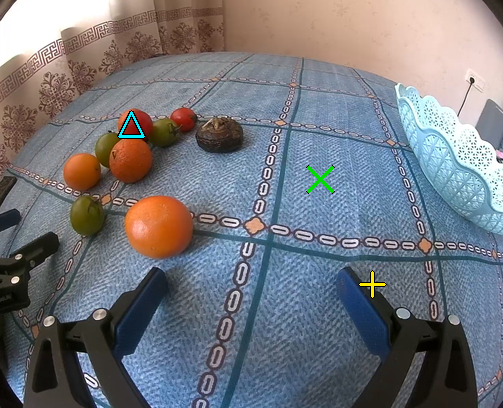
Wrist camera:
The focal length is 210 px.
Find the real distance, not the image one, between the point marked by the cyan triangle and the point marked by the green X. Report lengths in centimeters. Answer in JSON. {"answer_cm": 16}
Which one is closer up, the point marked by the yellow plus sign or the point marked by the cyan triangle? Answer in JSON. {"answer": "point marked by the yellow plus sign"}
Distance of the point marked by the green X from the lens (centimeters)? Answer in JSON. {"answer_cm": 16}
